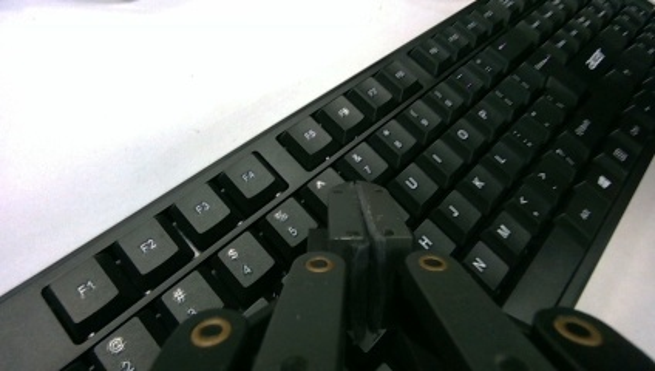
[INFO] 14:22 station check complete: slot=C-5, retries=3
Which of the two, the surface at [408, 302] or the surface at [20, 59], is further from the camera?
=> surface at [20, 59]
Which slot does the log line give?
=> Slot C-5
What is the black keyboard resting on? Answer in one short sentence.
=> The keyboard is resting on a white surface.
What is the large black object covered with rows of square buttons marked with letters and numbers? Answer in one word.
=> Keyboard
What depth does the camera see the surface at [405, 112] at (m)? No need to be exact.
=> 0.14
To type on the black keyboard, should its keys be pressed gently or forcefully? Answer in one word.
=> Gently
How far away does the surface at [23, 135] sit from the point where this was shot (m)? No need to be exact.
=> 0.13
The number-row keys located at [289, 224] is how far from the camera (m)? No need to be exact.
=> 0.11
